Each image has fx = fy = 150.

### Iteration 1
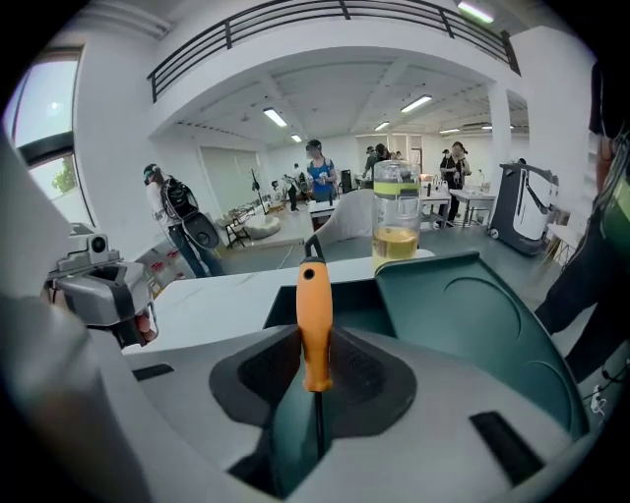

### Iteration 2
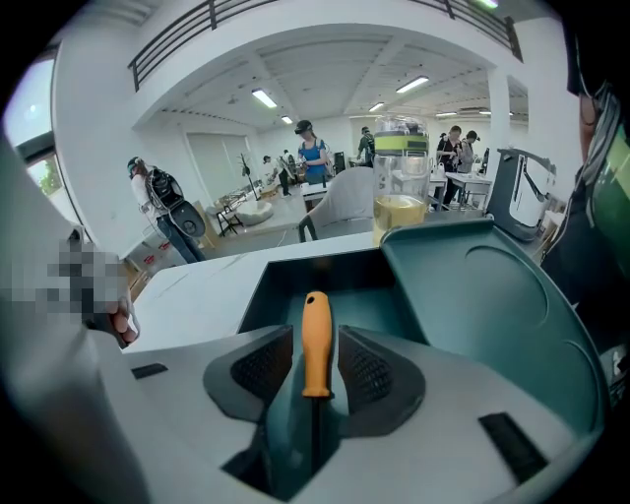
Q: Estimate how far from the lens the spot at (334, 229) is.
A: 0.86 meters
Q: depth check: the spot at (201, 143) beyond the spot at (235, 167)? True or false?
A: false
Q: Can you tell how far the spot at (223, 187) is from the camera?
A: 3.39 meters
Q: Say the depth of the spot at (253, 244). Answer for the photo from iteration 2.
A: 1.93 meters
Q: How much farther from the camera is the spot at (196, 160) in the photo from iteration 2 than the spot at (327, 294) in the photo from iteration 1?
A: 2.26 meters
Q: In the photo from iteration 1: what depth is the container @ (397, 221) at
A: 0.16 meters
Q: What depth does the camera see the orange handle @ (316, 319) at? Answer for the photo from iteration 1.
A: 0.09 meters
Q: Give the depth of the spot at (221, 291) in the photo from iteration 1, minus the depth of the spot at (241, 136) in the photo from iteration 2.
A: -3.79 meters
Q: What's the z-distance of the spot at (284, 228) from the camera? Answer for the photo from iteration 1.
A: 3.75 meters
